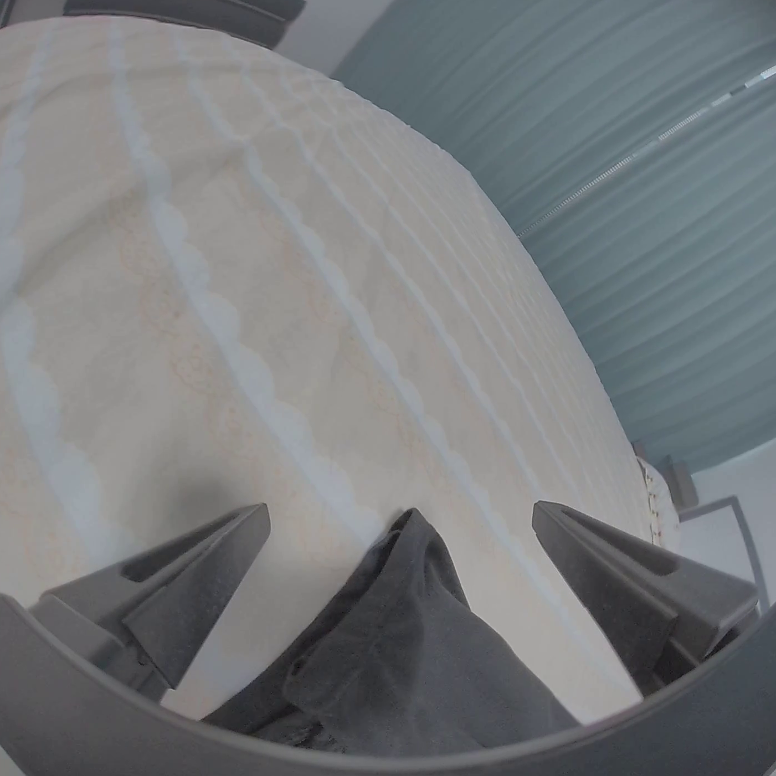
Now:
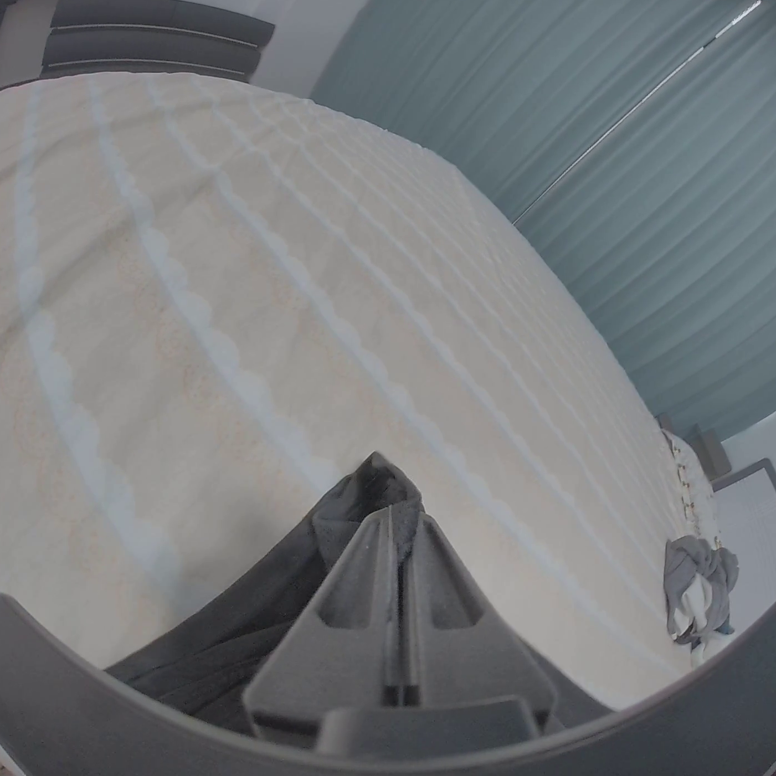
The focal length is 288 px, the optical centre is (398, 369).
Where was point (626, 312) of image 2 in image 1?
[614, 339]
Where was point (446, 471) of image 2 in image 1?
[474, 511]
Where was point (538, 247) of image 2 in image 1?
[537, 265]
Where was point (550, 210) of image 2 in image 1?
[554, 230]
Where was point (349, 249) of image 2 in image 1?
[384, 257]
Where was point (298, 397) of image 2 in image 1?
[340, 436]
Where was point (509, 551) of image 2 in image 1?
[521, 587]
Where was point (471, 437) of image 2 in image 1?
[493, 473]
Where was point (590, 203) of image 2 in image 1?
[594, 228]
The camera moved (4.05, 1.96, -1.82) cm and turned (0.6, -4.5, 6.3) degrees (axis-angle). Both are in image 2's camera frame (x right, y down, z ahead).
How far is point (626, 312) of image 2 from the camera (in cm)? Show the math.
Same point in image 1: (614, 339)
Lens distortion: too large to triangulate
Depth by eye ≈ 119.1 cm
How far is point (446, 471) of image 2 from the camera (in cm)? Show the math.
Same point in image 1: (474, 511)
Lens distortion: too large to triangulate
Depth by eye ≈ 18.5 cm
